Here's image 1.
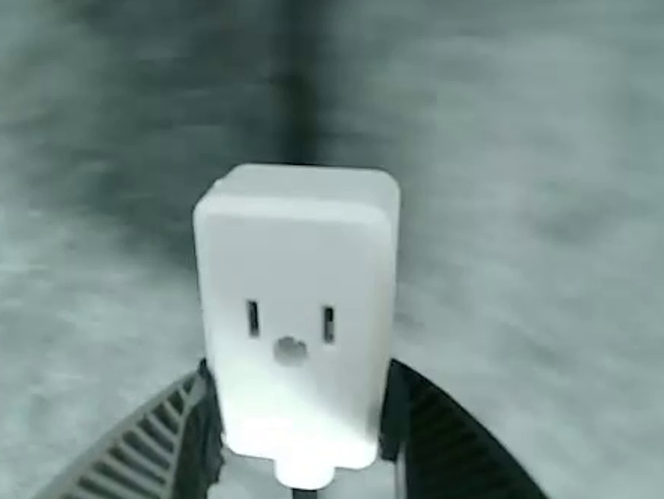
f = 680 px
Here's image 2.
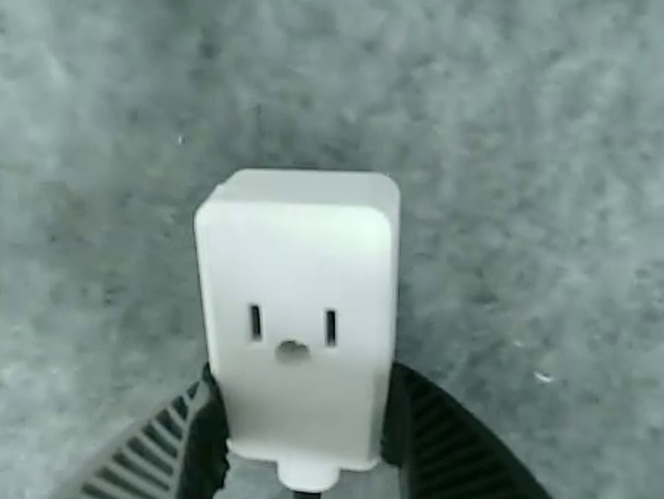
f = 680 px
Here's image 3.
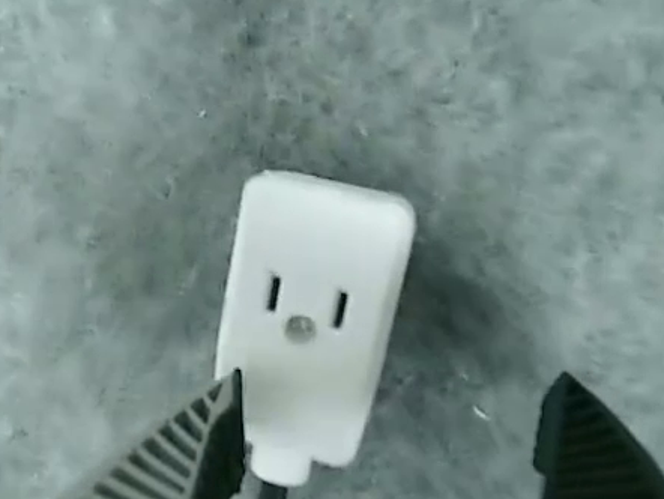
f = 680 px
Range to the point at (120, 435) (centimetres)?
Around 13.5 cm
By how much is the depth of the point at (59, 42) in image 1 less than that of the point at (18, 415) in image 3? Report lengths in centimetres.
2.1 cm
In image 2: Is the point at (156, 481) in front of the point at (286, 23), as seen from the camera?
Yes
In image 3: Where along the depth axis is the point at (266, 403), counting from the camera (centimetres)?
Around 11.0 cm
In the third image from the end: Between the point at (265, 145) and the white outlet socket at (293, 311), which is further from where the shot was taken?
The point at (265, 145)
